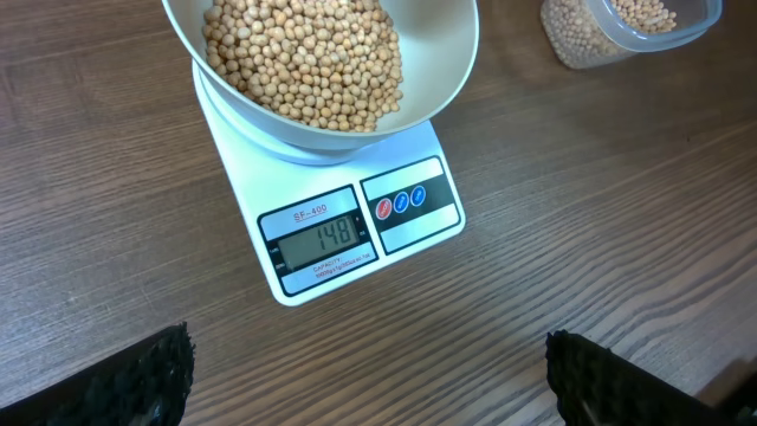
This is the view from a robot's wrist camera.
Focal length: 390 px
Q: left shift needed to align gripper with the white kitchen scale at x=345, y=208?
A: Yes.
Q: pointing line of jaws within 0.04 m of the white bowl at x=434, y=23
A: No.
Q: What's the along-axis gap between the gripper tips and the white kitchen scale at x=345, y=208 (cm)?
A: 16.6
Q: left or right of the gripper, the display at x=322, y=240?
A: left
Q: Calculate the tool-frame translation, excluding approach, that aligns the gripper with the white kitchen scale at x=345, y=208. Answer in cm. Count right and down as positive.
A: [-2.3, 4.0]
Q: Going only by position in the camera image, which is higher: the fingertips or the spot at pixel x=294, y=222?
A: The spot at pixel x=294, y=222.
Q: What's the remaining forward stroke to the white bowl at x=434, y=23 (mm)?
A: 210
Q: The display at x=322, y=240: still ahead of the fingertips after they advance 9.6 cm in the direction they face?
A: Yes.
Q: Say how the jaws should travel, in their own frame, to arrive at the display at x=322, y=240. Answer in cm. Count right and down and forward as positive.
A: [-3.8, 5.6, 15.0]
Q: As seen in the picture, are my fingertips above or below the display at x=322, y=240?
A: Below.
